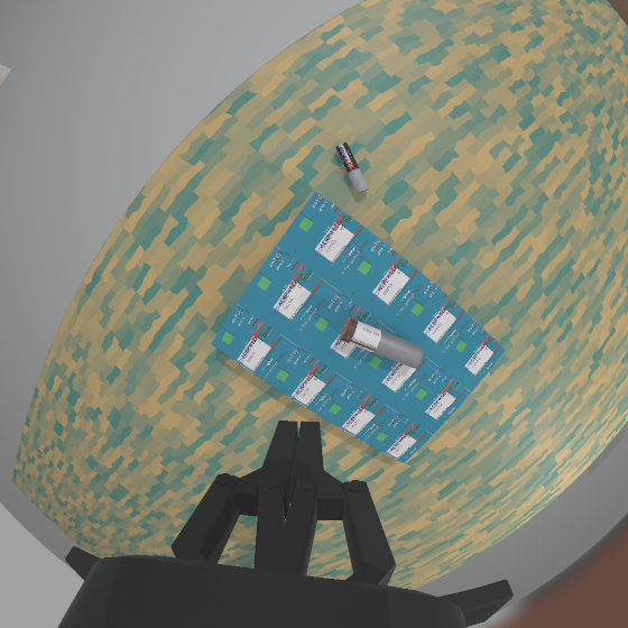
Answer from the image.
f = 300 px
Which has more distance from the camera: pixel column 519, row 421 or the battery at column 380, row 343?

Pixel column 519, row 421

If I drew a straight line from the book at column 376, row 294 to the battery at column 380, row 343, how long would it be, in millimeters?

About 39 mm

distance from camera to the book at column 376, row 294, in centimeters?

About 23.1 cm

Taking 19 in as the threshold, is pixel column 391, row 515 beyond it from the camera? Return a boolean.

False

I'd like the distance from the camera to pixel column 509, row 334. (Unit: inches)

About 10.4 in

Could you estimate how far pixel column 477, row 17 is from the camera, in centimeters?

About 18.2 cm

